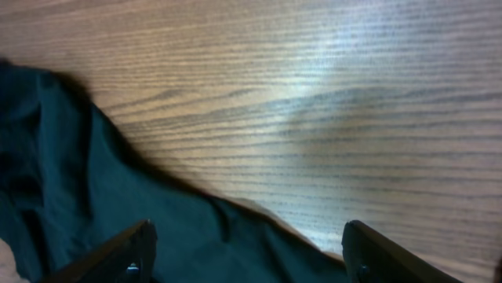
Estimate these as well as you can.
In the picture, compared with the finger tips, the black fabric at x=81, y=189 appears higher.
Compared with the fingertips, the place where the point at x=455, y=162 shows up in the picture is higher.
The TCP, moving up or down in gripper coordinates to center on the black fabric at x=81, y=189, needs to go 9.9 cm down.
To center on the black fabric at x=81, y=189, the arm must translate left.
